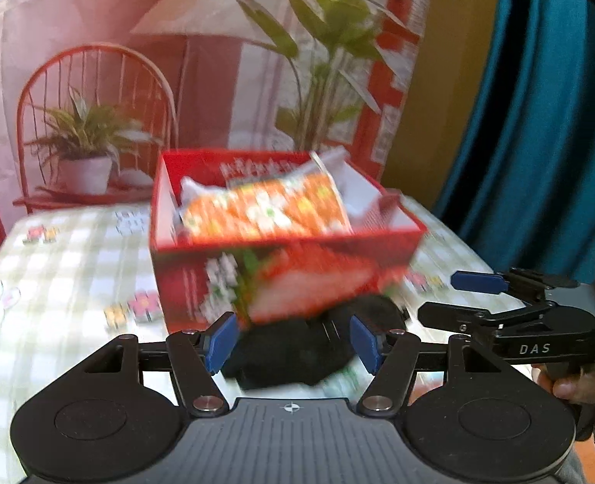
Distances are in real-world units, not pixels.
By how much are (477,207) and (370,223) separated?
56.2 cm

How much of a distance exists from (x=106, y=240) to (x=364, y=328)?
0.40 metres

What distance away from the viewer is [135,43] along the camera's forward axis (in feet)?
1.20

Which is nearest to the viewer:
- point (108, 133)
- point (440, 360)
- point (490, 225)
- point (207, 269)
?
point (440, 360)

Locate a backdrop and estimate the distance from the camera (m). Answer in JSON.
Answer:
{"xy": [205, 86], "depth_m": 0.461}

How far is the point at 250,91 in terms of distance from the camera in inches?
19.30

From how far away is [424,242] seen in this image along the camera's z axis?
0.53m

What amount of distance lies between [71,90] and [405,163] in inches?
31.28

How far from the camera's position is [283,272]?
0.26 meters

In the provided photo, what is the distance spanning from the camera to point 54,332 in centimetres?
22.7

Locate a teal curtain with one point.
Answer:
[536,124]

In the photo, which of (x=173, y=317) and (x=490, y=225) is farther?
(x=490, y=225)

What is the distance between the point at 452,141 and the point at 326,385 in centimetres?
73.6

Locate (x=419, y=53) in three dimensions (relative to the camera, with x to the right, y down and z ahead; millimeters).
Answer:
(281, -439, 520)

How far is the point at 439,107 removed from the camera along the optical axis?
61.9 centimetres

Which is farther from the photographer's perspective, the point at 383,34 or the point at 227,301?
the point at 383,34

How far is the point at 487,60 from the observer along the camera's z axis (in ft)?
1.82

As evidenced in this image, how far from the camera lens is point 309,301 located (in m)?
0.30

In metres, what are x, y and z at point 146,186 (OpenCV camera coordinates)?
(-0.317, -0.119, 0.541)

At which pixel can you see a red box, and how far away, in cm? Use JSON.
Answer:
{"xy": [282, 275], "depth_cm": 26.4}
